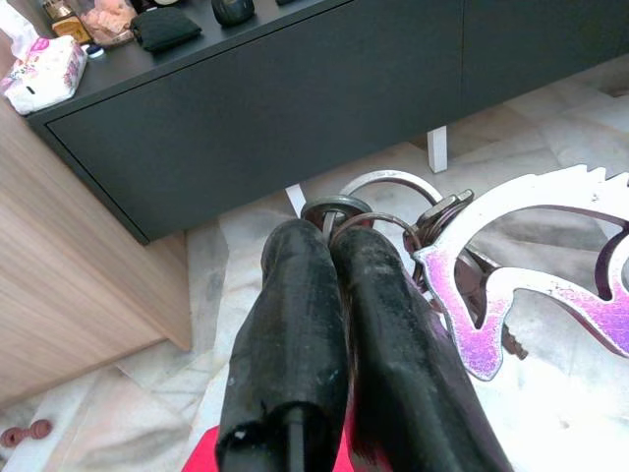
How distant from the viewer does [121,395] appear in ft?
2.993

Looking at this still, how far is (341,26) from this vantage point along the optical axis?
69.1 centimetres

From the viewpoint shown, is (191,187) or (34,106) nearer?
(34,106)

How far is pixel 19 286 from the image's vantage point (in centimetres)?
66.9

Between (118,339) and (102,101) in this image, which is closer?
(102,101)

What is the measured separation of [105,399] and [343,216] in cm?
103.6

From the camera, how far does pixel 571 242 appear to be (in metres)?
0.862

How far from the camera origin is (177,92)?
69.8cm

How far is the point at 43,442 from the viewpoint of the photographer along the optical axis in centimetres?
88.6

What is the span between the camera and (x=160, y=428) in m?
0.837

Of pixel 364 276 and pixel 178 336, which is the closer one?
pixel 364 276

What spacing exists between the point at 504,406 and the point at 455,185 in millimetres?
573

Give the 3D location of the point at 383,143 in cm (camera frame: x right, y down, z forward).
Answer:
(16.1, -20.3, 89.6)

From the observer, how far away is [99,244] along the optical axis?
0.744 meters

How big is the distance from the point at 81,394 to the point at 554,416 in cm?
101.6

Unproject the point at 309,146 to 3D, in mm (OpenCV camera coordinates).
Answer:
(-9, -186, 850)

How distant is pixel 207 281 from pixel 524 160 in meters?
0.918

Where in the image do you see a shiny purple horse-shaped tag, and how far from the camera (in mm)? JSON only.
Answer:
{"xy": [550, 246], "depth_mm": 869}
